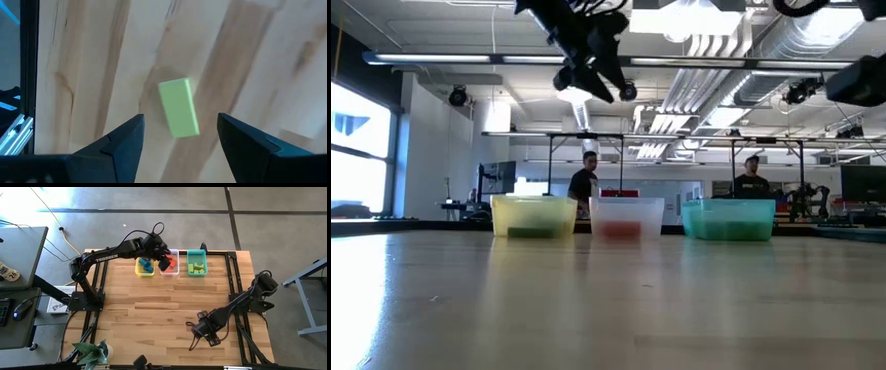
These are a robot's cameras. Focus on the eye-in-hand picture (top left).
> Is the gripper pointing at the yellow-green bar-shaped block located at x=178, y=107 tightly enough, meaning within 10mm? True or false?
false
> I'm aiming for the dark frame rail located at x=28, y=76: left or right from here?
left
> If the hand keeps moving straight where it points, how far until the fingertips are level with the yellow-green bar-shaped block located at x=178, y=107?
6.8cm
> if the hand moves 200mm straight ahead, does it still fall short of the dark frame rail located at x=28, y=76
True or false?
false
